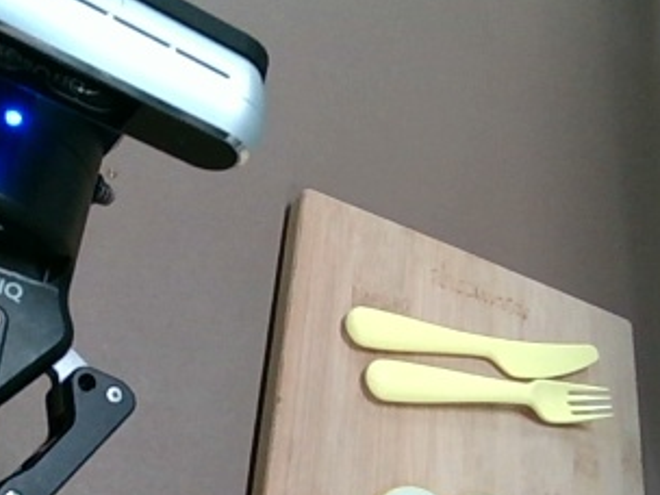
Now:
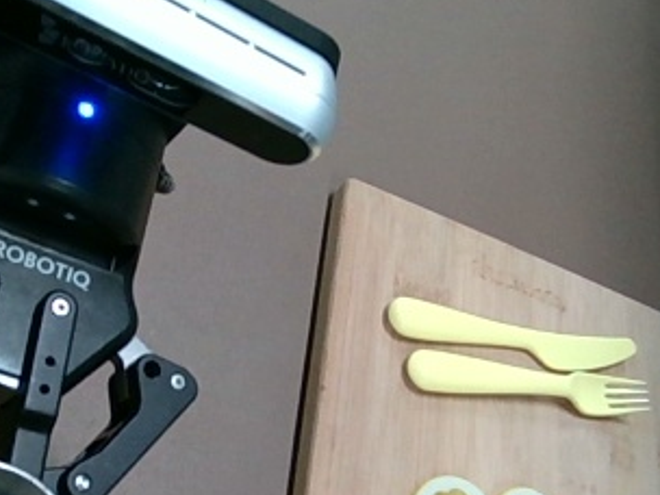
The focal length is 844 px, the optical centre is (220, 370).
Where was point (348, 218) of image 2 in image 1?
[304, 228]
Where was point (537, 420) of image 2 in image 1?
[499, 428]
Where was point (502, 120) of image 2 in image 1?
[462, 129]
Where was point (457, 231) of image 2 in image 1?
[415, 239]
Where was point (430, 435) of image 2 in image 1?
[390, 445]
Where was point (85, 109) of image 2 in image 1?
[13, 118]
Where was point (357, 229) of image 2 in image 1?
[313, 239]
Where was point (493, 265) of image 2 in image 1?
[453, 274]
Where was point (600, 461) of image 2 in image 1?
[563, 468]
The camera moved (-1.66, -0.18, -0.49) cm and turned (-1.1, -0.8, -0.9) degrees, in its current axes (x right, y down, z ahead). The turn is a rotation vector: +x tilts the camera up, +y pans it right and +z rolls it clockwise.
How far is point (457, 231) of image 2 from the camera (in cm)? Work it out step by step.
Match in image 1: (415, 239)
Lens distortion: small
Corrected for the turn = (415, 239) rotated by (1.1, 0.8, 0.9) degrees = (430, 225)
Shift in x = 430 − 457 = -27 px
Pixels from centre = 430 − 220 = 210 px
Depth = (focal length × move right − pixels from centre × move ahead) ÷ shift = (844 × (-1.66) − 210 × (-0.49)) ÷ (-27) = (-1401.04 − (-102.9)) ÷ (-27) = -1298.14 ÷ (-27) = 48.1 cm
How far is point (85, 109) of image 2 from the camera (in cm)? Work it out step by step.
Match in image 1: (13, 118)
Lens distortion: small
Corrected for the turn = (13, 118) rotated by (1.1, 0.8, 0.9) degrees = (28, 98)
Shift in x = 28 − 85 = -57 px
Pixels from centre = 28 − 220 = -192 px
Depth = (focal length × move right − pixels from centre × move ahead) ÷ shift = (844 × (-1.66) − (-192) × (-0.49)) ÷ (-57) = (-1401.04 − 94.08) ÷ (-57) = -1495.12 ÷ (-57) = 26.2 cm
